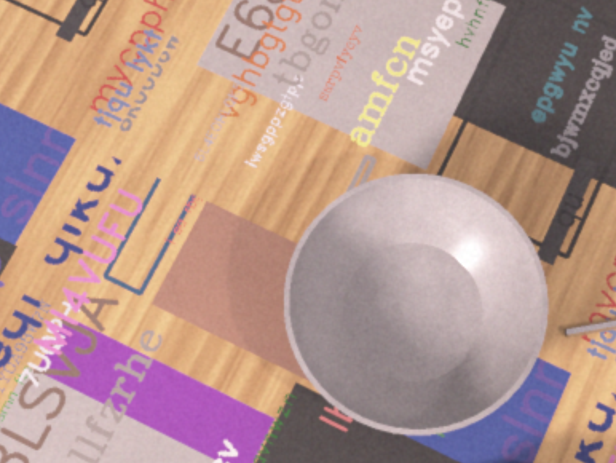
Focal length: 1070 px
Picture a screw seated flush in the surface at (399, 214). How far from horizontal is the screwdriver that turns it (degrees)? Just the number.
45
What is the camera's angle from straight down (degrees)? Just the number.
14
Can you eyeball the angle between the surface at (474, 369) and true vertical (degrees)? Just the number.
49
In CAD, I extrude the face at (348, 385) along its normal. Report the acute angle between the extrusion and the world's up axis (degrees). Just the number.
47
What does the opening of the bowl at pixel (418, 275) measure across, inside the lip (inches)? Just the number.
4
